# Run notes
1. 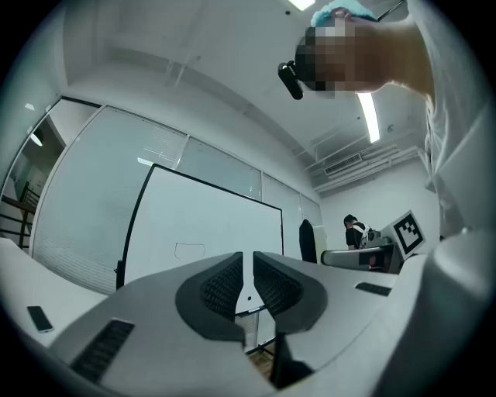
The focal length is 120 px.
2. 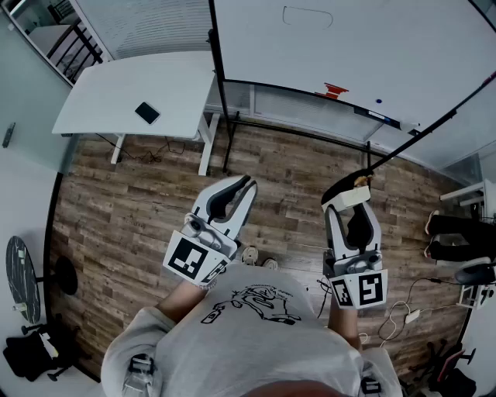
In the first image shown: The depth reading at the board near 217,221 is 0.7 m.
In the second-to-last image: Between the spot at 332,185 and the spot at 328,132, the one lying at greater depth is the spot at 332,185.
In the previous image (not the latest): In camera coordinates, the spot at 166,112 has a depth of 1.0 m.
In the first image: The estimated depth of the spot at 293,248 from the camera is 1.8 m.
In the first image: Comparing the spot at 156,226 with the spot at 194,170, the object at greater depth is the spot at 194,170.
